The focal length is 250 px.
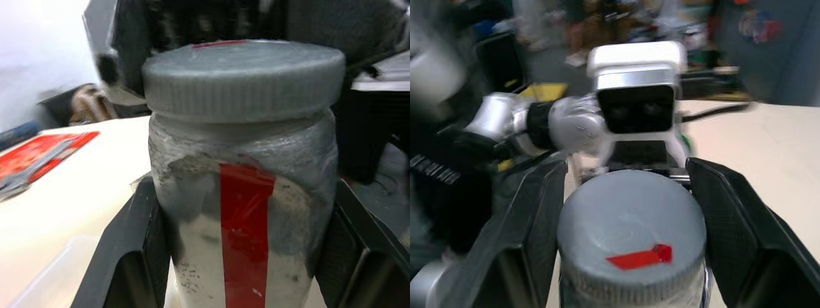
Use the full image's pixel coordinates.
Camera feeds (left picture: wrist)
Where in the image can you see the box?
(54, 273)

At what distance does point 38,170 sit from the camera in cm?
55.0

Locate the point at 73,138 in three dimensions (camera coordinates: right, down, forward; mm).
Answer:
(-382, -46, 742)

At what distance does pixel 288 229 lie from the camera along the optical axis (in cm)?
6.0

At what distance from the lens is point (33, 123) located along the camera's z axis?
33.88 inches

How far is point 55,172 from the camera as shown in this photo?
0.53 metres

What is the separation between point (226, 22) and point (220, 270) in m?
0.08

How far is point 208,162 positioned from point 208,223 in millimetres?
16

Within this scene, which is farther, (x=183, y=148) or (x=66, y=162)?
(x=66, y=162)

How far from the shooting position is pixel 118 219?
6.6 centimetres

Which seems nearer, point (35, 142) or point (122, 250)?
point (122, 250)

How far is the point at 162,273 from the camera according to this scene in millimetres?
72

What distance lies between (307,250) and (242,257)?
1.7 centimetres

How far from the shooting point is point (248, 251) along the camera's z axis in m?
0.06

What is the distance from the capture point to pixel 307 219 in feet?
0.20

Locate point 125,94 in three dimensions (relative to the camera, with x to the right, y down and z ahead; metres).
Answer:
(-0.017, -0.013, 0.054)

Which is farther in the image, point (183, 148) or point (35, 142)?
point (35, 142)
